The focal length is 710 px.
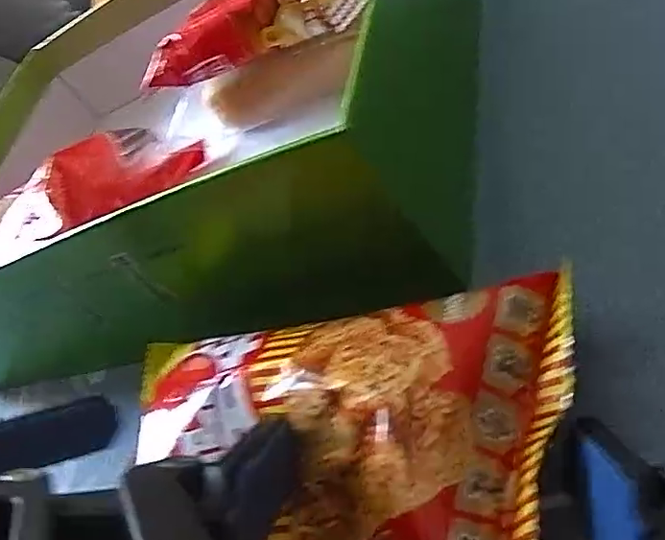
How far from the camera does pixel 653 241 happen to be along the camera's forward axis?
0.18 meters

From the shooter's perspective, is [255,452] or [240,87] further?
[240,87]

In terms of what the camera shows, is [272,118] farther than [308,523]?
Yes

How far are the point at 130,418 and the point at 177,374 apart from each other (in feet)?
0.29

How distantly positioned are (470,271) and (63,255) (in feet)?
0.42

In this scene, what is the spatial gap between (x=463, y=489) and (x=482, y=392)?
20mm

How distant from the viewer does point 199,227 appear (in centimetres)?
19.6

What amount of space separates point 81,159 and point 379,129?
6.98 inches

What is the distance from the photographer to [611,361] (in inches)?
6.48

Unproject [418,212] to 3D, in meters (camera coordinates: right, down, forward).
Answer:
(0.022, -0.015, 0.186)

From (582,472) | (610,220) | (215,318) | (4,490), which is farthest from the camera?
(215,318)

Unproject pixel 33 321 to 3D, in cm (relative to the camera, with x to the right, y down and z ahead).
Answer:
(-11.7, 2.0, 26.1)

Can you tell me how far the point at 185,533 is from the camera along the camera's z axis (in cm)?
7.8

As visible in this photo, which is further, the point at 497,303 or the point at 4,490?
the point at 497,303

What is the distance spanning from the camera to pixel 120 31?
15.48 inches

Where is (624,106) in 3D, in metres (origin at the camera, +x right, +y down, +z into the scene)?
(0.091, -0.052, 0.209)

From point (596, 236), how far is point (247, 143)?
0.590ft

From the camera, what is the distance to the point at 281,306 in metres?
0.22

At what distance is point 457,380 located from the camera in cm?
13.6

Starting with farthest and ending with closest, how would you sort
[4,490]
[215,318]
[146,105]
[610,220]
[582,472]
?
[146,105] → [215,318] → [610,220] → [582,472] → [4,490]

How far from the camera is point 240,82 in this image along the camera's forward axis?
301mm

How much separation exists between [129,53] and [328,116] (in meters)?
0.18

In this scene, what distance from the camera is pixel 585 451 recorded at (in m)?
0.11
